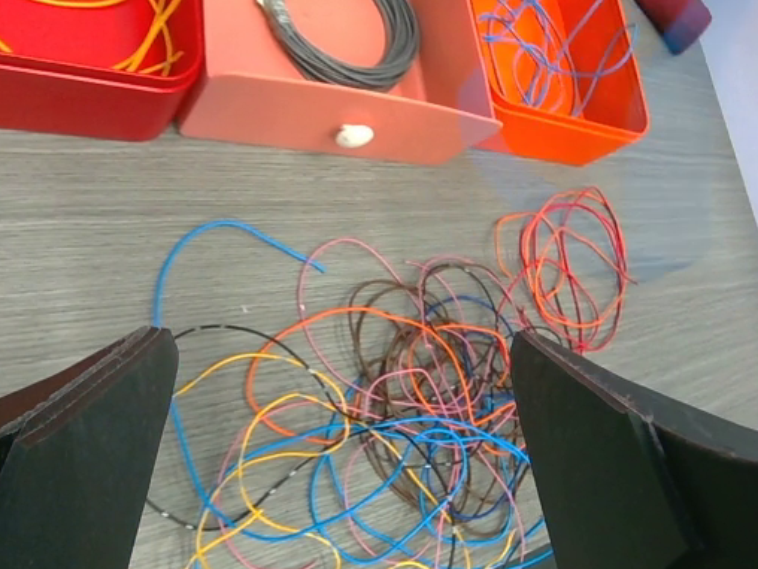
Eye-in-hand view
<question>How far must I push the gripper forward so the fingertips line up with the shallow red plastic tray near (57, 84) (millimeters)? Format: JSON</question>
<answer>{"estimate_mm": 136}</answer>
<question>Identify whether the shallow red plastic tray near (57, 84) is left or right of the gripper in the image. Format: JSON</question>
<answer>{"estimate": "left"}</answer>
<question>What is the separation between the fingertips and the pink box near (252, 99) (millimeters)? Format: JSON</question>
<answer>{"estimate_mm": 182}</answer>
